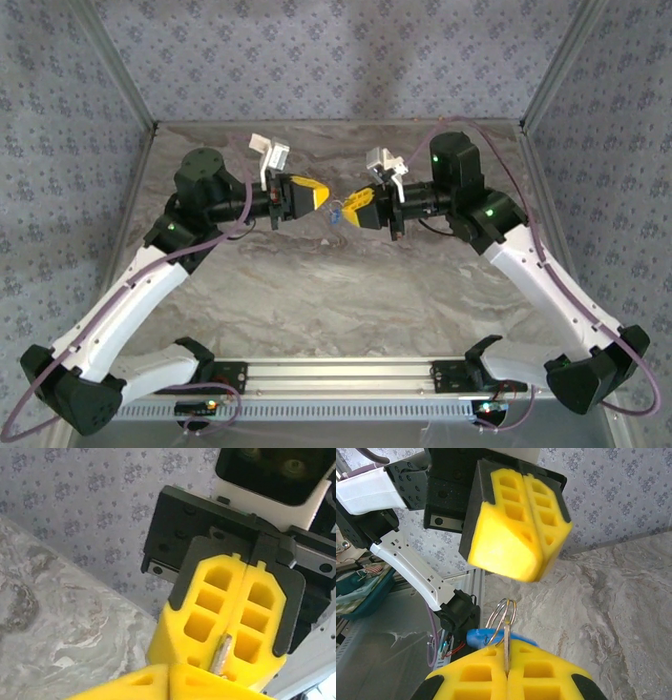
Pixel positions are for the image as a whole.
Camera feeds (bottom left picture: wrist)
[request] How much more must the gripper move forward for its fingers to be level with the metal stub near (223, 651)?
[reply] approximately 0.027 m
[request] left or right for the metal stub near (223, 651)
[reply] right
